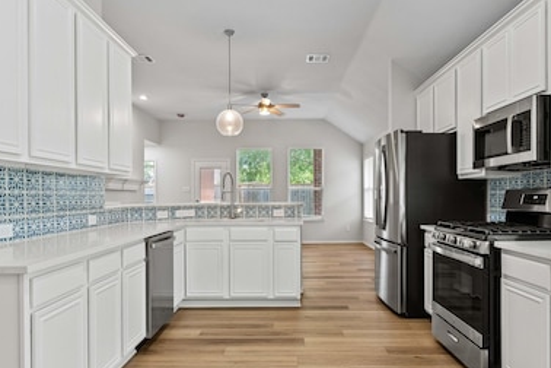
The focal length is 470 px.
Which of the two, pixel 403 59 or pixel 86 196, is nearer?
pixel 86 196

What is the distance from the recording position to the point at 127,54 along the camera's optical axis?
12.8 ft

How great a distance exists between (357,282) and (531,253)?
3.84 meters

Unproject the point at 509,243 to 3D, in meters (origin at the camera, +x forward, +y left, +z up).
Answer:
(2.64, -1.33, -0.34)

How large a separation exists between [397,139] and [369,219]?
5.86 metres

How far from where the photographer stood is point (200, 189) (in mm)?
10749

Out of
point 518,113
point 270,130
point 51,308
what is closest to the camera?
point 51,308

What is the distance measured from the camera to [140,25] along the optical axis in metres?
4.86

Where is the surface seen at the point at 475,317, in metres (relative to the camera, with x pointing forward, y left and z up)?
(2.86, -1.24, -0.83)

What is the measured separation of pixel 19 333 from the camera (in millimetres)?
1865

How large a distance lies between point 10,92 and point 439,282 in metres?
3.06

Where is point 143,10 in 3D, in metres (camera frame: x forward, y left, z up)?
(4.45, 1.24, 1.63)

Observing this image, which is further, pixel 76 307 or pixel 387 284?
pixel 387 284

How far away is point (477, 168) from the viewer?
3.61 meters

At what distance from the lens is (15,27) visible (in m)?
2.28

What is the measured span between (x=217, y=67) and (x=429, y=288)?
408 centimetres

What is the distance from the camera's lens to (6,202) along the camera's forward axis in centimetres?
275

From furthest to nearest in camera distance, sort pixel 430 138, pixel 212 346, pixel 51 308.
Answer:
pixel 430 138, pixel 212 346, pixel 51 308

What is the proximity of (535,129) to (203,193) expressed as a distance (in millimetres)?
8672

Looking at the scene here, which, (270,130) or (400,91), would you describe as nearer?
(400,91)

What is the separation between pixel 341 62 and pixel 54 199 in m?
4.20

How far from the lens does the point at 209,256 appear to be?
4685 mm

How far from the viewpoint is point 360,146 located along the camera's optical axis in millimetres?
10789
